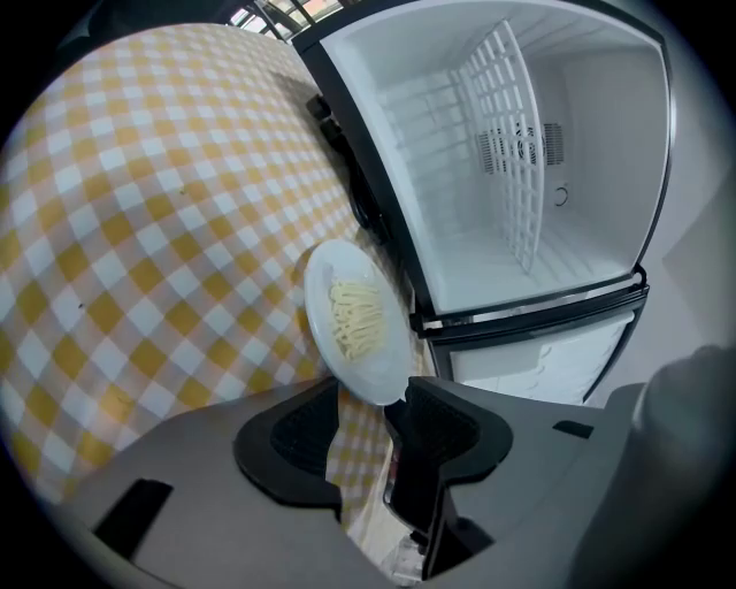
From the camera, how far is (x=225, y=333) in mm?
60

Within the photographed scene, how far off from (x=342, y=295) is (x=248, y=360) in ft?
0.251

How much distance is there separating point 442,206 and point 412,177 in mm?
91

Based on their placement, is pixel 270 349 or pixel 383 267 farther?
pixel 383 267

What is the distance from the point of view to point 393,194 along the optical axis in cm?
16.0

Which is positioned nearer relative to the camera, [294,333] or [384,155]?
[294,333]

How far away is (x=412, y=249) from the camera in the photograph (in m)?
0.205

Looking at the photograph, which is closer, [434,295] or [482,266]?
[434,295]

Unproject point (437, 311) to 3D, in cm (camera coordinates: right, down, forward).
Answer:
(10.9, 2.9, 27.7)

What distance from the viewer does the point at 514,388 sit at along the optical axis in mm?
285

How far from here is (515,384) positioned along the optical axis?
0.280 metres

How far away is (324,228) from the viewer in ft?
0.447

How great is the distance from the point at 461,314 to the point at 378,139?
0.876 feet

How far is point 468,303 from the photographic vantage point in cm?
27.1

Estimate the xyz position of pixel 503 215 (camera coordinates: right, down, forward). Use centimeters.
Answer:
(29.9, -17.8, 32.1)

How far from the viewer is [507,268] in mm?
269

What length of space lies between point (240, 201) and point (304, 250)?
0.161 ft
